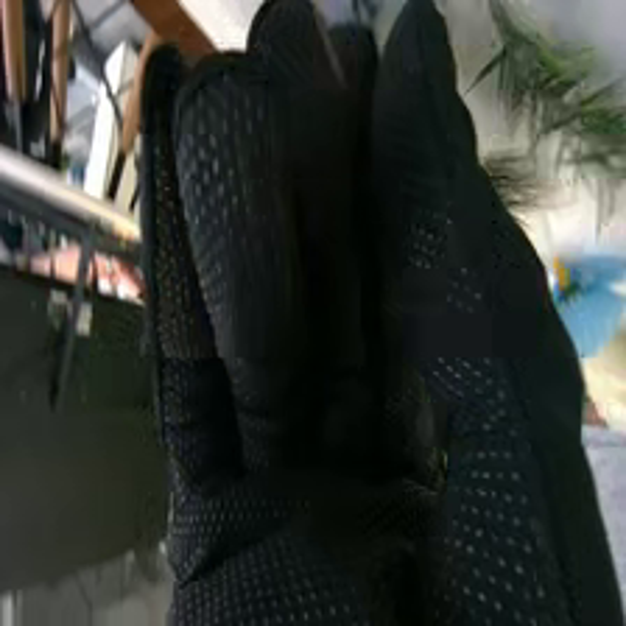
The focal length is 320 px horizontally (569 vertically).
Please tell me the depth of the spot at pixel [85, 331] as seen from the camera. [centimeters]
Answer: The camera is 67.4 centimeters from the spot at pixel [85, 331].
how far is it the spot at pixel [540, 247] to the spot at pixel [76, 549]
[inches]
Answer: About 34.7 inches apart.
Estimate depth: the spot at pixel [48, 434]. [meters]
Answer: Somewhere near 0.628 meters.
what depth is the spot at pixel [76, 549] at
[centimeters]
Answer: The camera is 68.3 centimeters from the spot at pixel [76, 549].
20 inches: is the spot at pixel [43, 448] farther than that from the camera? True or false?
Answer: True
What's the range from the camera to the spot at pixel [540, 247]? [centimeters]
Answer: 17.2 centimeters or so.
